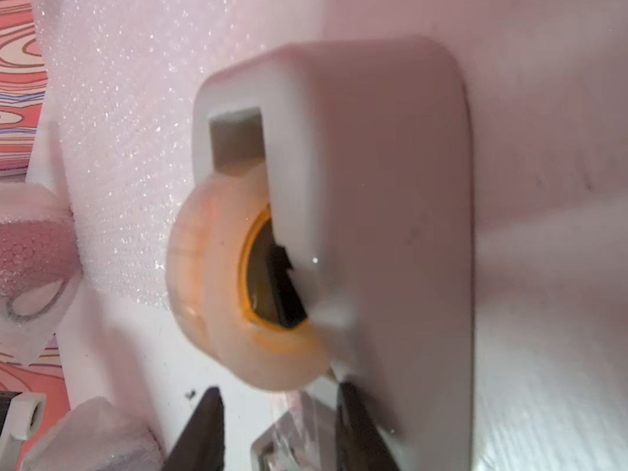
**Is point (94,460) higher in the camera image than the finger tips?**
No.

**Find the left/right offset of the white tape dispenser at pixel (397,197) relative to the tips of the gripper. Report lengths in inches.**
Close to 1.0 in to the right.

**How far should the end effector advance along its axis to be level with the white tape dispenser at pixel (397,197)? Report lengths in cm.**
Something like 1.5 cm.

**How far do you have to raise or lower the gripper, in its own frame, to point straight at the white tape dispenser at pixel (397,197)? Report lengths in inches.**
It's 1.8 in up.

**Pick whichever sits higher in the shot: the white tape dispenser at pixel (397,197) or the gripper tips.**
In the shot, the white tape dispenser at pixel (397,197) appears higher than the gripper tips.

